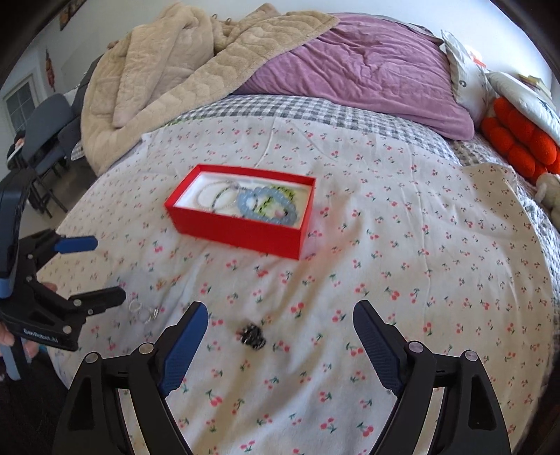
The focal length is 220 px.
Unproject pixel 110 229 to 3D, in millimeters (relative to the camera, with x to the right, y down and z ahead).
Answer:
(-302, -29, 294)

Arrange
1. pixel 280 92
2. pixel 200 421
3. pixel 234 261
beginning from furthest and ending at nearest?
1. pixel 280 92
2. pixel 234 261
3. pixel 200 421

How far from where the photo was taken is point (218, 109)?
460mm

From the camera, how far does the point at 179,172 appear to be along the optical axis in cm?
36.1

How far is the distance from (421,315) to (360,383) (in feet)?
0.343

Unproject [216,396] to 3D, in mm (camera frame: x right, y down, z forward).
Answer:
(-62, 143, 163)

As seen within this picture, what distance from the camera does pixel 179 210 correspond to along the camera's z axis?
0.240 metres

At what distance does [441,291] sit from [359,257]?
0.387 feet

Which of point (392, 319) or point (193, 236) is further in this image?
point (193, 236)

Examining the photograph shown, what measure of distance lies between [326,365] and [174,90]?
80.7 cm

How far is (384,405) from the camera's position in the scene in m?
0.145

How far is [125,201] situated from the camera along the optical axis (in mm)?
334

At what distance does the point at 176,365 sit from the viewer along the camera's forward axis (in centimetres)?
6.8

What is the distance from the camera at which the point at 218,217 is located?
0.229 m

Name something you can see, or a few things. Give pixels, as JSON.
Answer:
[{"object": "grey chair", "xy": [46, 133]}]

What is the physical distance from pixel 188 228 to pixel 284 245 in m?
0.130

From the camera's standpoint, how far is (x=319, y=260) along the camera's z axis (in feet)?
0.796

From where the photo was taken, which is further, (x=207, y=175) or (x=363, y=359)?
(x=207, y=175)
